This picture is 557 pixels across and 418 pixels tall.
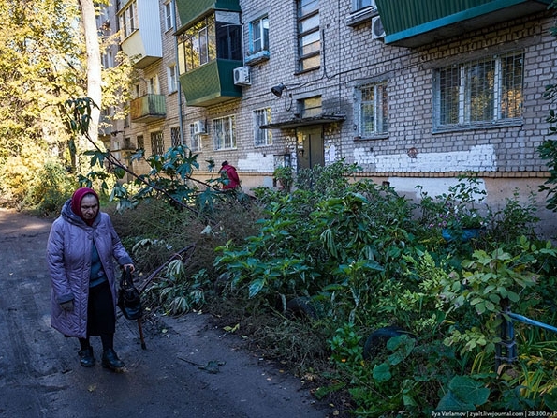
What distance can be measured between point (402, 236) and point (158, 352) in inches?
111

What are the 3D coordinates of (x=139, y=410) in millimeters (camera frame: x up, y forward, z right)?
(-1532, 3290, -1060)

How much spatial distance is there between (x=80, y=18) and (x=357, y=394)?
67.1 feet

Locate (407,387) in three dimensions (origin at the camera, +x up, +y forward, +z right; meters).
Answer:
(-1.20, 2.91, 0.87)

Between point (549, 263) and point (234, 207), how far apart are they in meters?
4.27

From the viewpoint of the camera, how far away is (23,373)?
13.0 ft

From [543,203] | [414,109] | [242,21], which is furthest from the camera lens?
[242,21]

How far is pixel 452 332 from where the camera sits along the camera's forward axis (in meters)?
2.74

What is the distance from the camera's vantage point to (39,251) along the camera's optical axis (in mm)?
9276

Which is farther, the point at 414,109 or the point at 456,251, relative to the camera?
the point at 414,109

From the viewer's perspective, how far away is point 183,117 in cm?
1945

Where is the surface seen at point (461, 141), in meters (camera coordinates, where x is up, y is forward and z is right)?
(1.33, 8.61, 3.64)

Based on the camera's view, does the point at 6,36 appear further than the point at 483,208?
Yes

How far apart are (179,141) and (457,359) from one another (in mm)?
18427

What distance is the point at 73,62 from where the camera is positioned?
61.8 ft

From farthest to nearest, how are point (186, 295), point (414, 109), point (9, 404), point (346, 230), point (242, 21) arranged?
1. point (242, 21)
2. point (414, 109)
3. point (186, 295)
4. point (346, 230)
5. point (9, 404)

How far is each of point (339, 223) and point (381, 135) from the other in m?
6.29

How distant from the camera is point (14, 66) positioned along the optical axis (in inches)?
661

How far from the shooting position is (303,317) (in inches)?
172

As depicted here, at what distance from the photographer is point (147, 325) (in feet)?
16.7

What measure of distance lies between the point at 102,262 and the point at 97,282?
0.18 m

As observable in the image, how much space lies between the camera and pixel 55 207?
1464 cm

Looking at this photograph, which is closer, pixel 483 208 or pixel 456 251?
pixel 456 251
